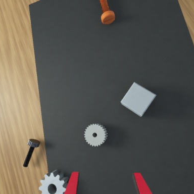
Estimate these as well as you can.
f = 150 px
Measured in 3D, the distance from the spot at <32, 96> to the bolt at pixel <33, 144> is eighty-nine millimetres.
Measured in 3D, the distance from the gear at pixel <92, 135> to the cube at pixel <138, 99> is eighty-four millimetres.
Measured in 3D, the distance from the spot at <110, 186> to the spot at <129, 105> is one hundred twenty-five millimetres.
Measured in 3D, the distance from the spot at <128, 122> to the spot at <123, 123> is nine millimetres.
